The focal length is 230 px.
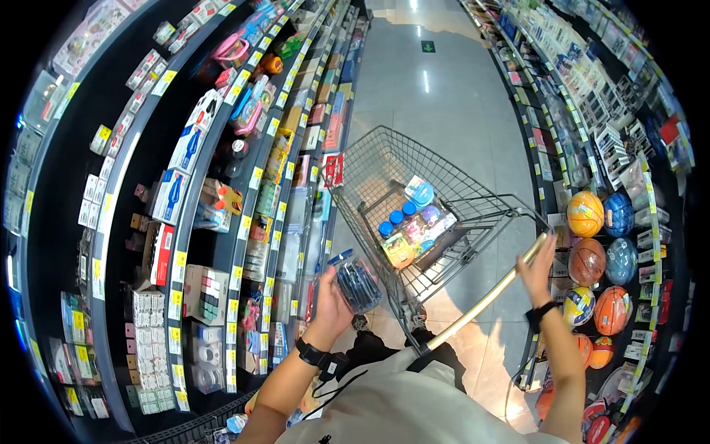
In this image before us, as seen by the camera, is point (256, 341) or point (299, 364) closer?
point (299, 364)

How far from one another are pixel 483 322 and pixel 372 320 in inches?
28.81

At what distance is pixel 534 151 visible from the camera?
118.4 cm

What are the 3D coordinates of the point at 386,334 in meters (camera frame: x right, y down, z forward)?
(0.224, 0.726, 1.358)

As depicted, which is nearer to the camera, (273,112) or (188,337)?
(188,337)

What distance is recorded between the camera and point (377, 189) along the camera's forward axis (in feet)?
3.73

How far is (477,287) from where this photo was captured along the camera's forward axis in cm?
125.5

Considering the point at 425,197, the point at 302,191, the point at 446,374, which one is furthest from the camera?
the point at 302,191

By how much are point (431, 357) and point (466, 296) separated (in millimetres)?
929

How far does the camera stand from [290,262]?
1119 mm

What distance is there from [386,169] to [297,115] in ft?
1.76

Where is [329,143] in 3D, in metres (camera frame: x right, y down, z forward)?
(-0.149, -0.527, 1.435)

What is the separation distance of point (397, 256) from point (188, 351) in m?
0.96

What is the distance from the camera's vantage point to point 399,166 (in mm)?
1121

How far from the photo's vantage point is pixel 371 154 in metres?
1.07

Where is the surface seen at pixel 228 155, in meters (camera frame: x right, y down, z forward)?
(-0.481, -0.264, 0.768)

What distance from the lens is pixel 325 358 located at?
1.253ft

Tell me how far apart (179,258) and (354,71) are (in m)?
1.92

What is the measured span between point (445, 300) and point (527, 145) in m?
1.27

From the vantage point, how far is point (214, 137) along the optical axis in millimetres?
555

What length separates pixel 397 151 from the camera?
102.8 cm

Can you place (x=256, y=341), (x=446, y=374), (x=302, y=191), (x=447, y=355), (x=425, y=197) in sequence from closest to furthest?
(x=446, y=374) → (x=447, y=355) → (x=256, y=341) → (x=425, y=197) → (x=302, y=191)
